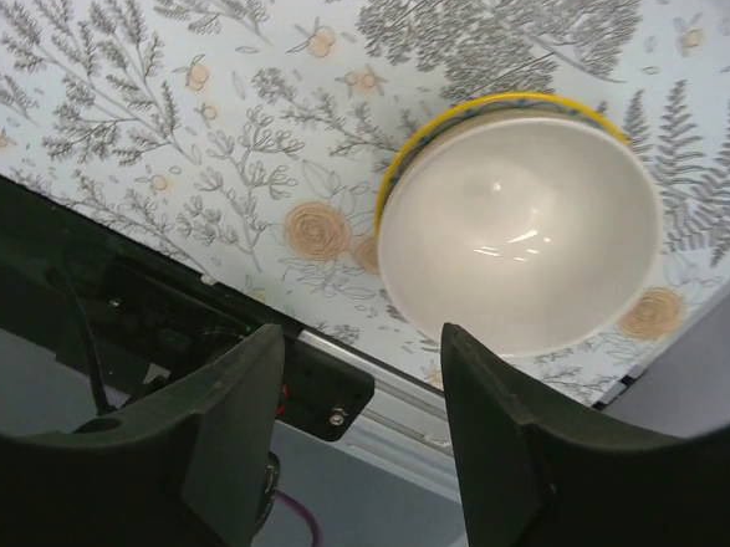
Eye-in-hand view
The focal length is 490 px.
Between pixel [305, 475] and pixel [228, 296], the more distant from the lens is pixel [305, 475].
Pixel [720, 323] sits 31.4 cm from the camera.
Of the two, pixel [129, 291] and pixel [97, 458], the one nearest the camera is pixel [97, 458].
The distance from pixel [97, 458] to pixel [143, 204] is 27.8 cm.
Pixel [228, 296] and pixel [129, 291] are 6.6 cm apart.
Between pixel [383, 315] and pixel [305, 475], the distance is 17.8 cm.
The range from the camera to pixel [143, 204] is 29.7 cm.
